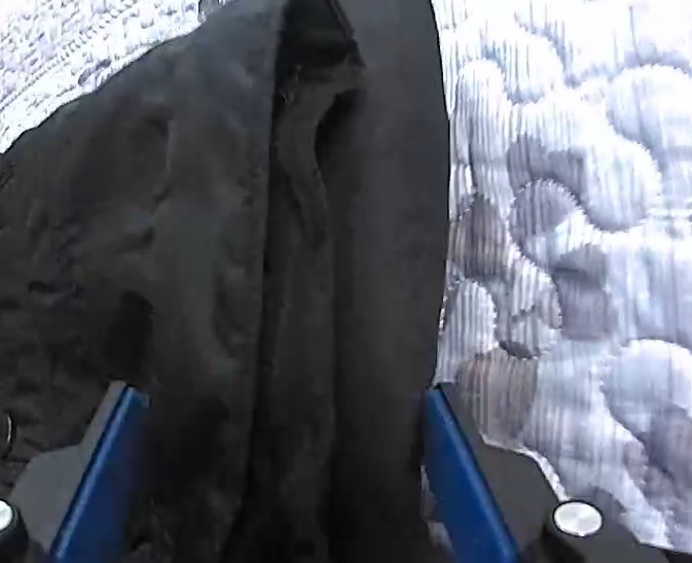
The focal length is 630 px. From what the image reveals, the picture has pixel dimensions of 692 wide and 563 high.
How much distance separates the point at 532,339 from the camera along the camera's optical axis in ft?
0.484

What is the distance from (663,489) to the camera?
0.118 metres

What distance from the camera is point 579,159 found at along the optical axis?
14.4 cm

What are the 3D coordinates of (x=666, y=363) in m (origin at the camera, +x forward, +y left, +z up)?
(0.122, -0.069, -0.018)

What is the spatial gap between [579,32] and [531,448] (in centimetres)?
10.6

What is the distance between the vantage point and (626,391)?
12.8cm

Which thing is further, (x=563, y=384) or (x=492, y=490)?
(x=563, y=384)

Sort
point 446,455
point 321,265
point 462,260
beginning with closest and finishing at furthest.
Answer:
point 446,455 < point 321,265 < point 462,260

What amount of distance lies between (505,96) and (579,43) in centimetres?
2.6

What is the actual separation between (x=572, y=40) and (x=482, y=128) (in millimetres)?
35

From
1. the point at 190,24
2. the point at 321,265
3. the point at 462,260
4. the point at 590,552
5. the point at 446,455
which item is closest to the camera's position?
the point at 590,552

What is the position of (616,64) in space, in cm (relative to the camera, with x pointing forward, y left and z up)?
(14.0, -6.8, 5.2)

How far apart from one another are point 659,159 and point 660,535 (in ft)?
0.272

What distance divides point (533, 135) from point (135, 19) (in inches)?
11.74

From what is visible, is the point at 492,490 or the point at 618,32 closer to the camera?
the point at 492,490

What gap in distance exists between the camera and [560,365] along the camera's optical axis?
5.54 inches

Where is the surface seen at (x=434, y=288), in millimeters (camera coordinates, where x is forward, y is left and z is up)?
(138, -20, -2)

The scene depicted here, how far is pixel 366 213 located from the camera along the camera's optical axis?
144 mm

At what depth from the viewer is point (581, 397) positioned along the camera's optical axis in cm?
13.6

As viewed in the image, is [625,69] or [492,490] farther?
[625,69]

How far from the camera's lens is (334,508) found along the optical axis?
5.36 inches

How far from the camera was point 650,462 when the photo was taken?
0.397ft
